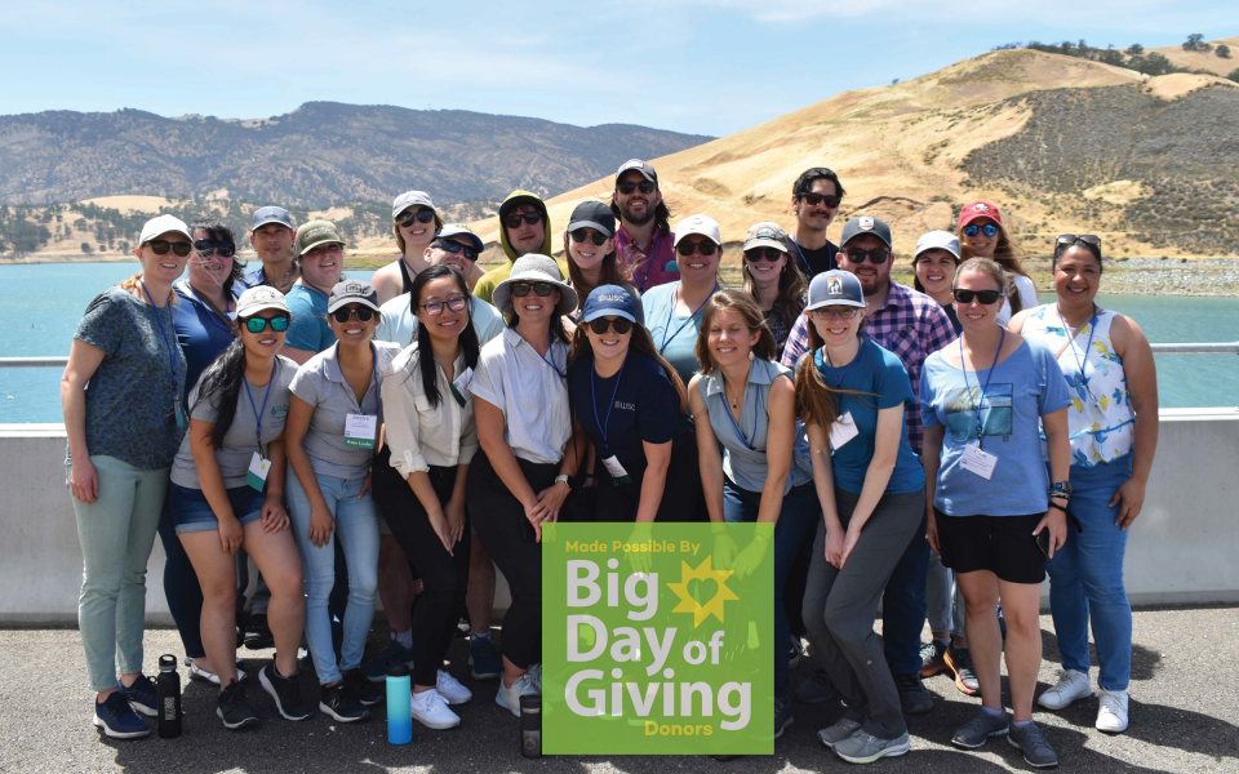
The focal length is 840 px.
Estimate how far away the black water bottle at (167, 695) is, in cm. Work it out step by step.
Opposite edges: (167, 653), (170, 738)
Physical size ~ 37.4 cm
Size in pixels = sqrt((170 - 167)**2 + (738 - 653)**2) = 85 px
Distance from the camera = focal length * physical size / size in pixels = 840 * 37.4 / 85 = 369.6 cm
